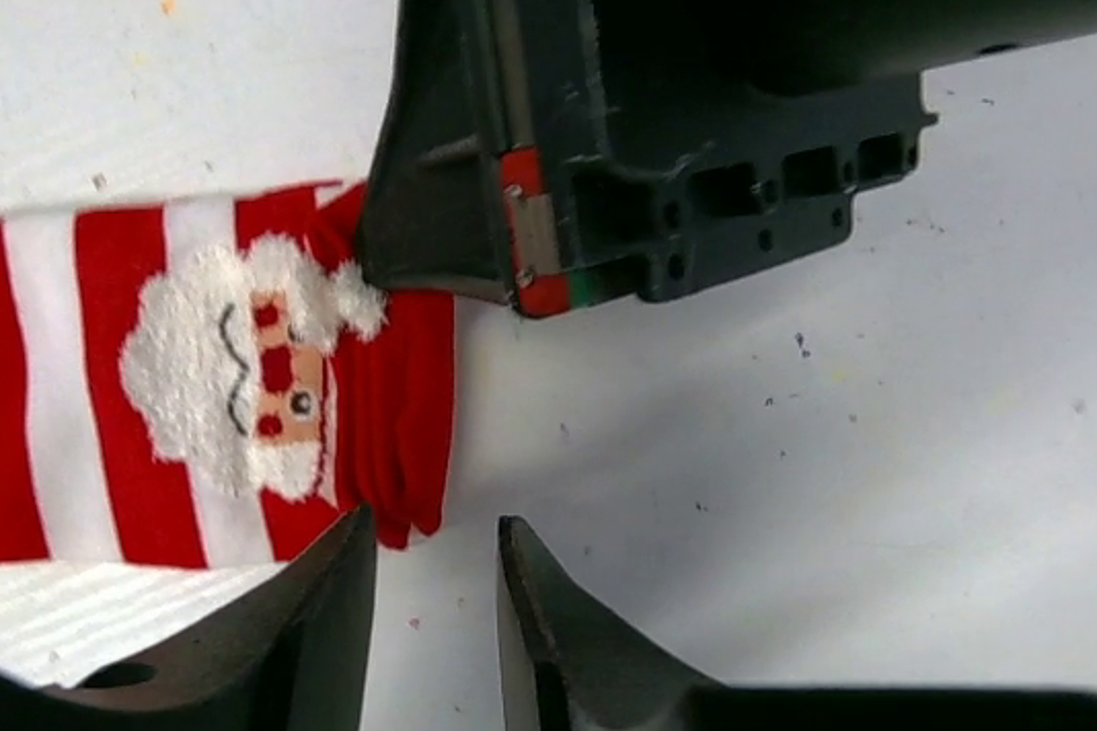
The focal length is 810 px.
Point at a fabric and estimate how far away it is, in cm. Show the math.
Location: (175, 380)
Endpoints: (123, 208), (137, 563)
Apparent size = √((137 − 123)² + (563 − 208)²) = 355 px
Actual size ≈ 8.2 cm
Distance = focal length × actual size ÷ apparent size = 810 × 8.2 ÷ 355 = 18.7 cm
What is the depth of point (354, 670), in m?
0.12
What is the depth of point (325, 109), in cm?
18.7
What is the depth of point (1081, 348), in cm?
20.2
